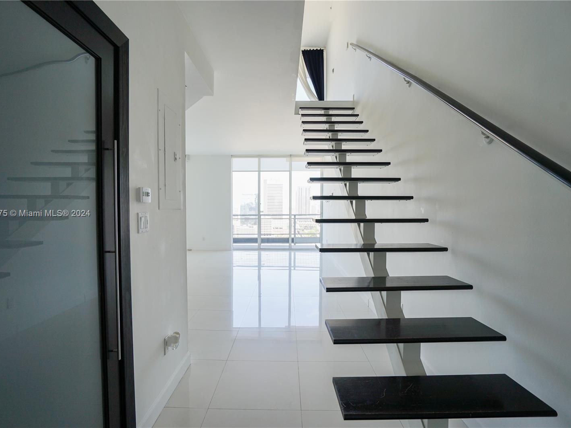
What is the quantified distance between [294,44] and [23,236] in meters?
2.75

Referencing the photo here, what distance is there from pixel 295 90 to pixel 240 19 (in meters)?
1.75

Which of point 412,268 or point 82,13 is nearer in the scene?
point 82,13

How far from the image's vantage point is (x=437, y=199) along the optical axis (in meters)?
2.40

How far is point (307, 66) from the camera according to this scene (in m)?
8.43

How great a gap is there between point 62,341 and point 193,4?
228cm

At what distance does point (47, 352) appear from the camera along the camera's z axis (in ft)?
3.88

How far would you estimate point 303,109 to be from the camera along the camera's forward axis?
4.94m

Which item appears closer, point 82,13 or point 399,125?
point 82,13

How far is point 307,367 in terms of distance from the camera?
8.55 feet

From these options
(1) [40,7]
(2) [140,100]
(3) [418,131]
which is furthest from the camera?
(3) [418,131]

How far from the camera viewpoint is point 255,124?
19.1 ft

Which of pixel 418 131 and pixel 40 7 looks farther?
pixel 418 131

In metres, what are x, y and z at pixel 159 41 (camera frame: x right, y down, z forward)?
(-0.77, -1.05, 2.10)

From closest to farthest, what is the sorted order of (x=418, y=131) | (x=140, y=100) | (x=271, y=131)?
1. (x=140, y=100)
2. (x=418, y=131)
3. (x=271, y=131)

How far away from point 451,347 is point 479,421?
0.43 meters

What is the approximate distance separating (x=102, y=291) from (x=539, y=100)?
2040 millimetres

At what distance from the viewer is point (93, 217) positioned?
4.82ft

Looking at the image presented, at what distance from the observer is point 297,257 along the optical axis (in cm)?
793

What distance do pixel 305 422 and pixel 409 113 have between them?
2445 mm

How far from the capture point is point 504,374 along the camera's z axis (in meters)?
1.56

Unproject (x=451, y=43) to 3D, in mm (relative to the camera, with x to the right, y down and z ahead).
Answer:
(1076, -1105, 2236)

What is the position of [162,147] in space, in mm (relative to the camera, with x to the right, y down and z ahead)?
(-780, -420, 2165)
